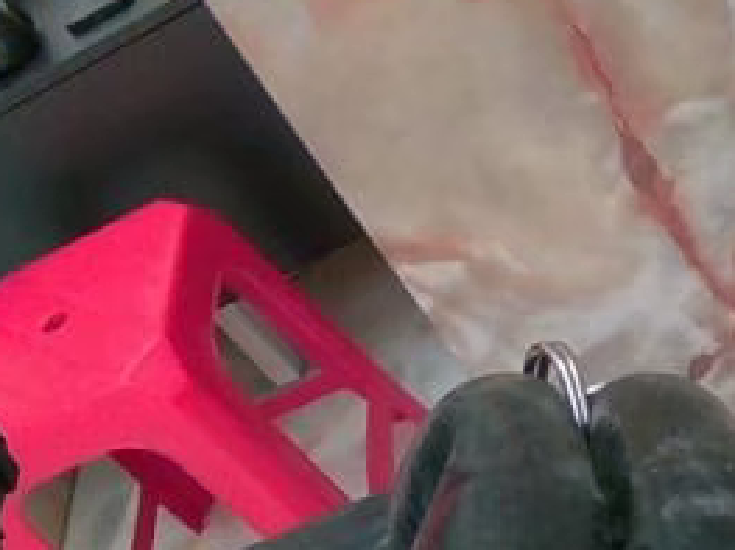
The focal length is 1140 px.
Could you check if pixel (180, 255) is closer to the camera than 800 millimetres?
no
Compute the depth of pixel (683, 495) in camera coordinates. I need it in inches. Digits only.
3
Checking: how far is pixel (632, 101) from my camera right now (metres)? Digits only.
0.56
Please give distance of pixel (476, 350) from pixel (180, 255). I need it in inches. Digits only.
19
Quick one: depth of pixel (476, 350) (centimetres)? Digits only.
63
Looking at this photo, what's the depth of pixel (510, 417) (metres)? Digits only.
0.08
